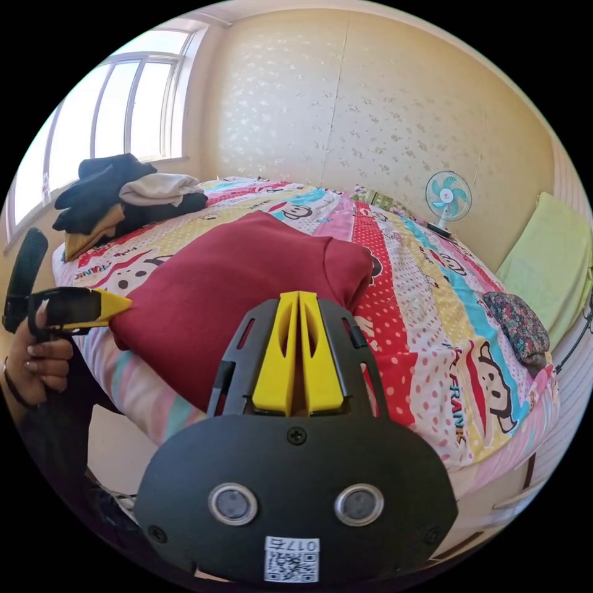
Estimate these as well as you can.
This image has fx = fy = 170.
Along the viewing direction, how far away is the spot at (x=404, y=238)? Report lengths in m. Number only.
0.592
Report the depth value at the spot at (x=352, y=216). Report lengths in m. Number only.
0.690
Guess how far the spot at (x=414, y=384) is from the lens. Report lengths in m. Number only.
0.138
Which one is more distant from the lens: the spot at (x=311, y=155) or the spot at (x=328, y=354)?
spot at (x=311, y=155)
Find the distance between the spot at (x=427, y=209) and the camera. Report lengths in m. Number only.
1.088
